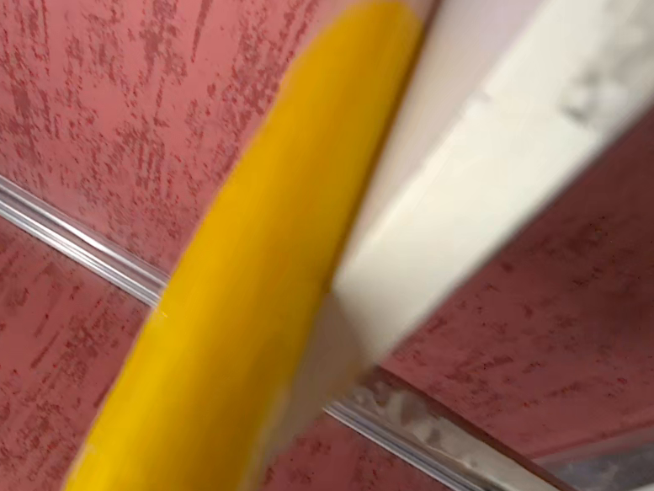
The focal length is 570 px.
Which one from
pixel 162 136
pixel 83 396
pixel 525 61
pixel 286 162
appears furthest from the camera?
pixel 83 396

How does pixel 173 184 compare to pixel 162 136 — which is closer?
pixel 162 136

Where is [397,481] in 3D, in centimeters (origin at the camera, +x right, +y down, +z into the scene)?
(8.2, 27.3, 71.8)

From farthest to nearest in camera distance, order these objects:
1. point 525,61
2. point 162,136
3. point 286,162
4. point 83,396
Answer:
point 83,396 > point 162,136 > point 286,162 > point 525,61

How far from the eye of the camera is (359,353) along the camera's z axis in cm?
10.6

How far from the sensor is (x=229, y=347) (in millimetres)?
87

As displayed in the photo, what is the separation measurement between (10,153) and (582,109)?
0.679m

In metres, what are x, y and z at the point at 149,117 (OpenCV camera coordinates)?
(-0.159, -0.107, 0.501)

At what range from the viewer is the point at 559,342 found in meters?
0.543

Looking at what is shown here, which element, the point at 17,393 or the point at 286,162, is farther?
the point at 17,393

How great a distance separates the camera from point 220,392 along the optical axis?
84 mm

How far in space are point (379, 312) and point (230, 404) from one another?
30 mm

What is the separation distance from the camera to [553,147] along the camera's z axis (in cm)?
7.8

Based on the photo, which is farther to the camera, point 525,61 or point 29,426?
point 29,426

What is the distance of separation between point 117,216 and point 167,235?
0.217 feet

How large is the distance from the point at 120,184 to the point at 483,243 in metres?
0.561

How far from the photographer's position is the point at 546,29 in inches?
2.80

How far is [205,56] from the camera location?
17.17 inches

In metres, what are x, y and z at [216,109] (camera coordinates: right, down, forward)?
(-0.092, -0.102, 0.471)

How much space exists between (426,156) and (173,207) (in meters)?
0.534

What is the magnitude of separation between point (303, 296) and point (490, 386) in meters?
0.567

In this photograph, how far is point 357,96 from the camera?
0.116m

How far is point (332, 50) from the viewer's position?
12.3cm
